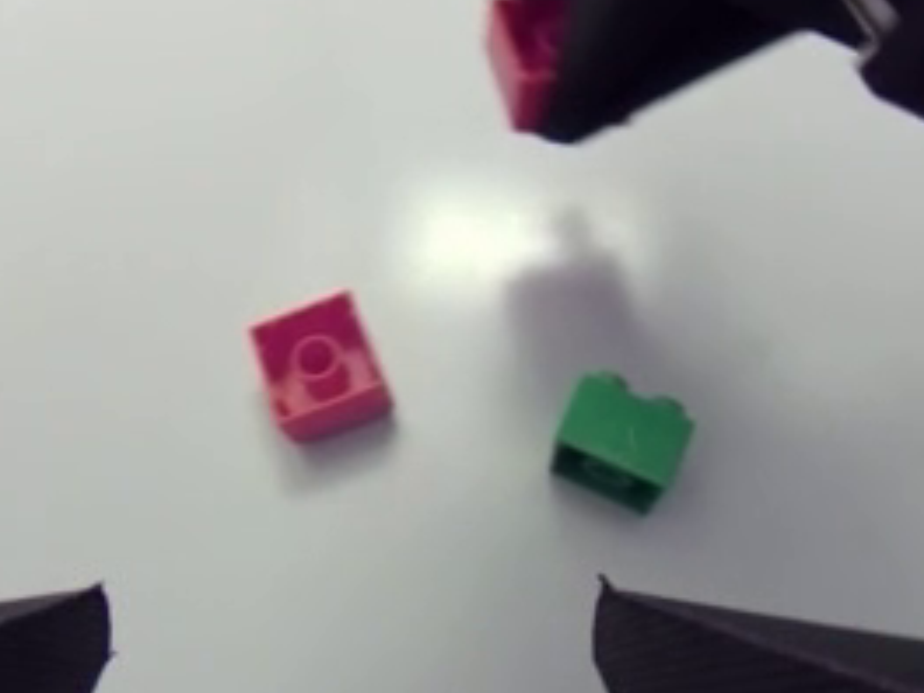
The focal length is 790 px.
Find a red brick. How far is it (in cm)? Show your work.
Location: (323, 376)
Opposite edges: (263, 391), (371, 350)
Size in pixels = √((371 - 263)² + (391 - 350)²) = 116 px
True size ≈ 3.3 cm
Distance = focal length × true size / size in pixels = 790 × 3.3 / 116 = 22.5 cm
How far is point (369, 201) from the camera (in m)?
0.26
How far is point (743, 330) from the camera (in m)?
0.22
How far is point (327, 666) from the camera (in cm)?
21.0
